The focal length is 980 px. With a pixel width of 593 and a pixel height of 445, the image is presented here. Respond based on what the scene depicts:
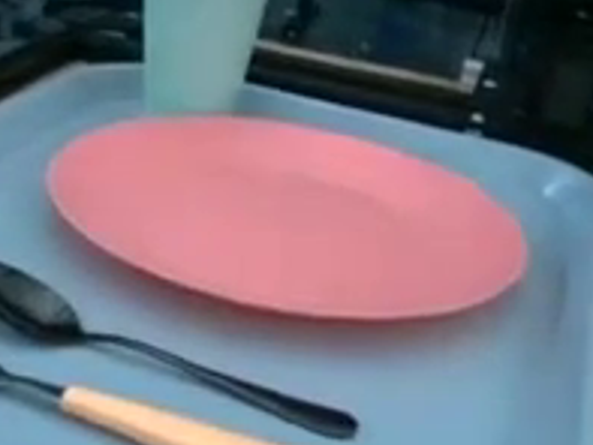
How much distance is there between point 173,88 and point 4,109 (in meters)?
0.108

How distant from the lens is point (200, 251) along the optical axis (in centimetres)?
49.4

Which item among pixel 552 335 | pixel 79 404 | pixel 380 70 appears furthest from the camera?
pixel 380 70

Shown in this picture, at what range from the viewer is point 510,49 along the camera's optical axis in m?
0.716

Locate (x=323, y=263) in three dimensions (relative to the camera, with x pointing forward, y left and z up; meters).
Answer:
(0.503, -0.012, -0.021)

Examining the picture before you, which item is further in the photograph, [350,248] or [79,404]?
[350,248]

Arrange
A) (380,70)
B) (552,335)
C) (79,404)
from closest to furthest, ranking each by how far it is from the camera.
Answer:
(79,404) → (552,335) → (380,70)

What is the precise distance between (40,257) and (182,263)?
0.230 ft

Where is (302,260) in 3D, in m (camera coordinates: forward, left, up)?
(0.504, -0.002, -0.020)

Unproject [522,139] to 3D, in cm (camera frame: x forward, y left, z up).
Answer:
(72.1, -15.3, 5.5)

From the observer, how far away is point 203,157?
59.6 centimetres

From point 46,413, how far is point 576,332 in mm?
239

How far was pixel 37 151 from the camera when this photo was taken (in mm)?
590

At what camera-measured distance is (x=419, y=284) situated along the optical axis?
488 millimetres

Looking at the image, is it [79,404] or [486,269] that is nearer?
[79,404]

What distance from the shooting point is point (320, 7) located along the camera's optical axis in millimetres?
4566

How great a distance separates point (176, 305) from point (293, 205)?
135 millimetres

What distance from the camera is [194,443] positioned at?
0.346 metres

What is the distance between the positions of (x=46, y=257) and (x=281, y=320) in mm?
120

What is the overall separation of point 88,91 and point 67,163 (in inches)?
6.41

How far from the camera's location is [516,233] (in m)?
0.534

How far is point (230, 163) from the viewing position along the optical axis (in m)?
0.605
